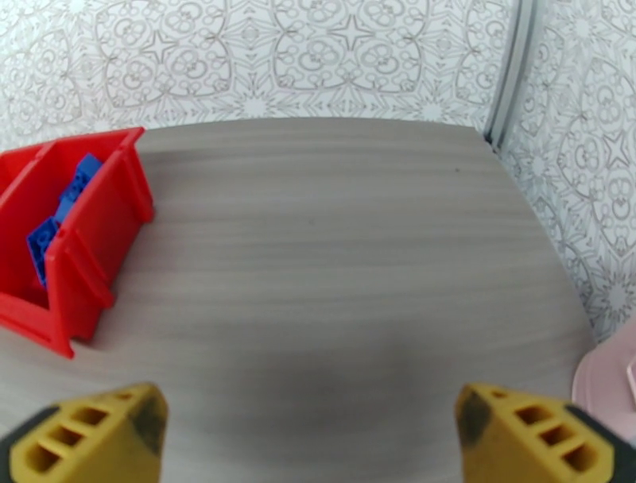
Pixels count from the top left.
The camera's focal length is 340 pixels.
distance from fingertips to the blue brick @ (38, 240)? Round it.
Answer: Approximately 10 in.
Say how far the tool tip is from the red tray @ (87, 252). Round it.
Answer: Approximately 7 in.
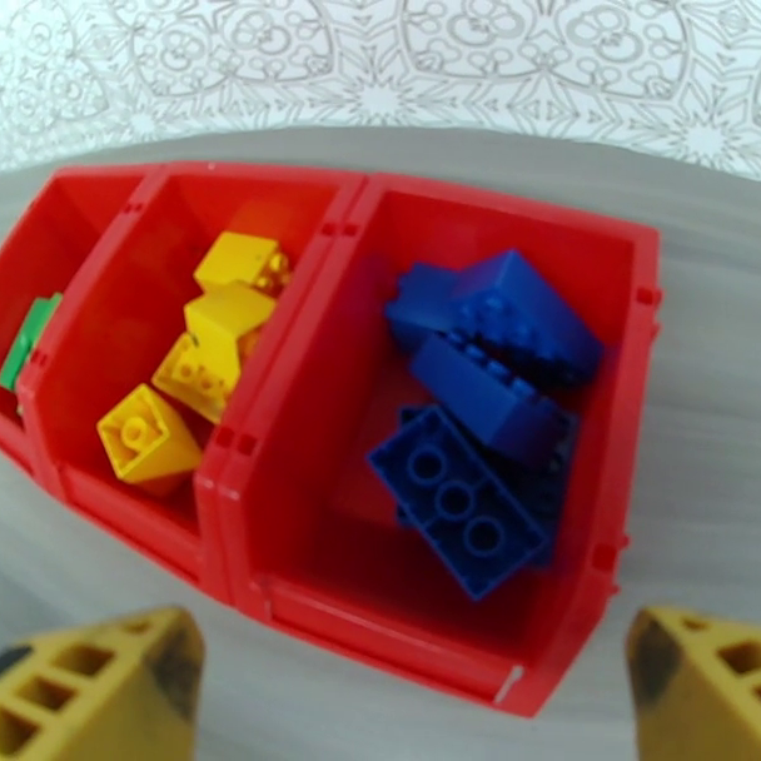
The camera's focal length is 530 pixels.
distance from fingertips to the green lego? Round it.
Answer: Approximately 13 in.
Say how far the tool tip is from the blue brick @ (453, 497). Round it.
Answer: Approximately 4 in.
